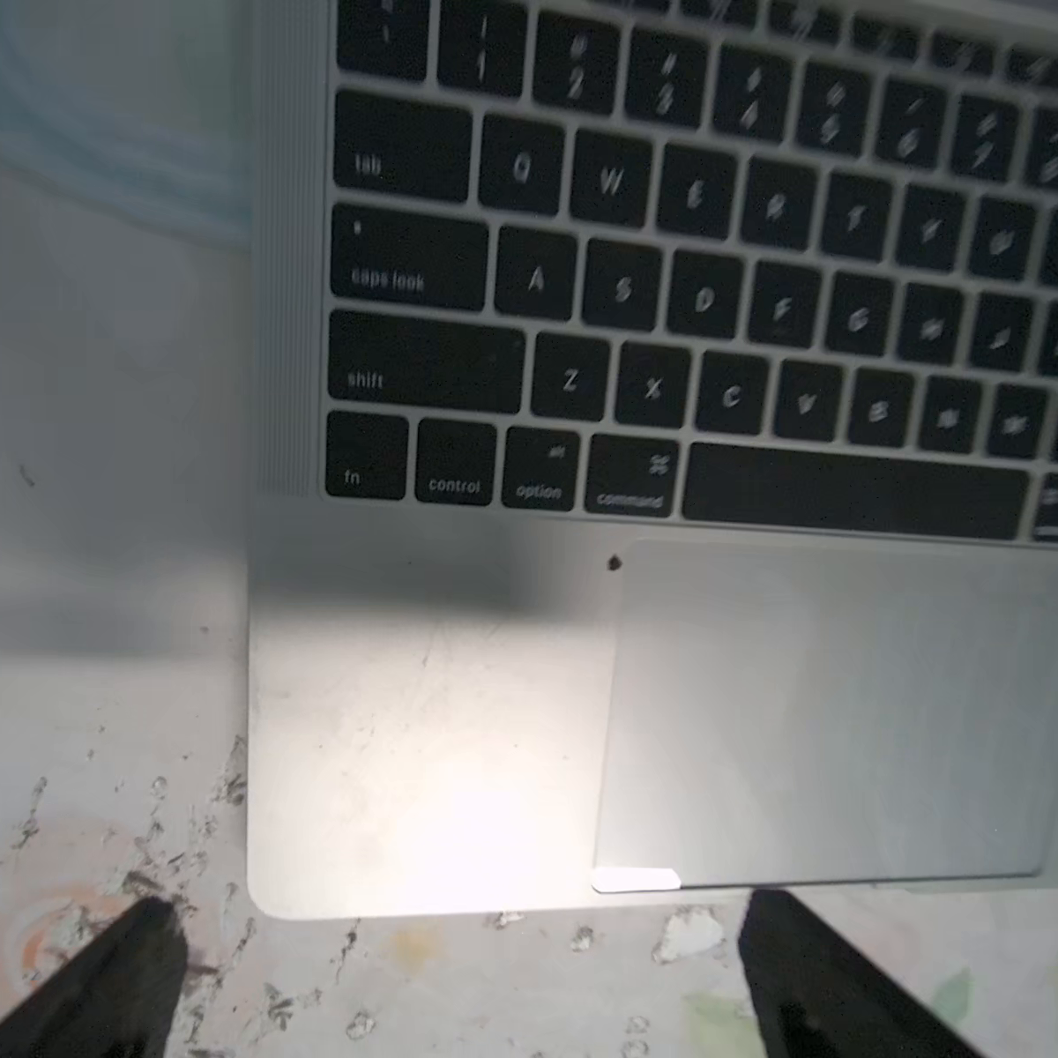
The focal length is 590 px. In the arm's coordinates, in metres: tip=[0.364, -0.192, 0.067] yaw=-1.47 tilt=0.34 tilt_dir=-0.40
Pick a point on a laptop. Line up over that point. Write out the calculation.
Laptop: at (422, 733)
Going straight down, the gripper lands at: (430, 750)
Offset right in the image: about -0.003 m
Offset up in the image: about 0.004 m
Image right, in the arm's axes = (cos(yaw), sin(yaw)) = (cos(-1.47), sin(-1.47)) = (0.101, -0.995)
Image up, in the arm's axes = (-sin(yaw), cos(yaw)) = (0.995, 0.101)
Move = offset right * image right + offset up * image up = -0.003 * (0.101, -0.995) + 0.004 * (0.995, 0.101) = (0.004, 0.003) m
Target = tip + move = (0.364, -0.192) + (0.004, 0.003) = (0.368, -0.189) m
Distance to move = sqrt(0.004^2 + 0.003^2) = 0.005 m
Lined up before moving (within 0.02 m)? 0.005 < 0.02, so yes
